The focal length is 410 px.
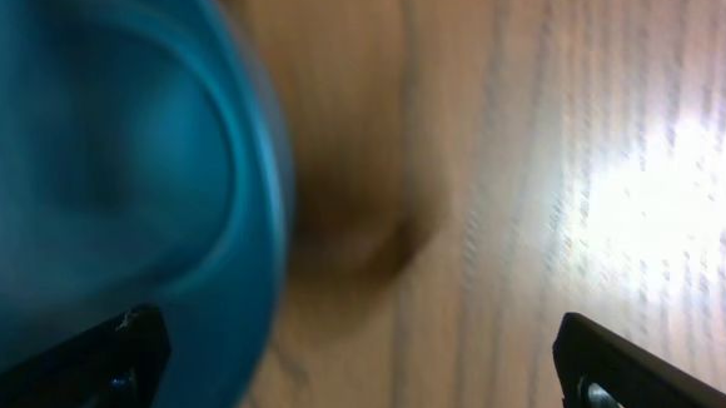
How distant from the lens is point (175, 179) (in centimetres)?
14.2

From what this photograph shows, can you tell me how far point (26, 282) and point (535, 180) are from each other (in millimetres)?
190

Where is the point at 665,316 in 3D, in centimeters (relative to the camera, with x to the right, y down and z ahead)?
(10.2, 3.8, 13.8)

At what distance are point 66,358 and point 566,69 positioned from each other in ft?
0.462

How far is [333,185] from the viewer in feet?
0.457

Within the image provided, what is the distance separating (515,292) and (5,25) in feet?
0.643

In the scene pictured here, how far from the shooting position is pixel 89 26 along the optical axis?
13.2cm

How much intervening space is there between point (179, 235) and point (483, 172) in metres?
0.109

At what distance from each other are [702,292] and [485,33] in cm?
11.1

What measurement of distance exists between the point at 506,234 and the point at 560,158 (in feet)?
0.098

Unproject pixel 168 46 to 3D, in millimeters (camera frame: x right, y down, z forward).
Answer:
(-64, -52, 131)

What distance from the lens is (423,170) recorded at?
135mm

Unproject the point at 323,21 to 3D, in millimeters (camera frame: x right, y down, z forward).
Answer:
(-12, -58, 126)

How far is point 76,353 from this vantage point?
0.068 meters

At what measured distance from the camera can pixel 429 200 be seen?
0.137m

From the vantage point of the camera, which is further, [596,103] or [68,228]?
[68,228]

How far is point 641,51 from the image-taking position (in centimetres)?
12.0

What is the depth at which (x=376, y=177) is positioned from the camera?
0.137 meters

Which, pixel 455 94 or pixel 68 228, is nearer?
pixel 455 94

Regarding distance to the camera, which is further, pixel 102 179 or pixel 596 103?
pixel 102 179

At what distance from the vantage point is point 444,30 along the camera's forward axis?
0.124 metres
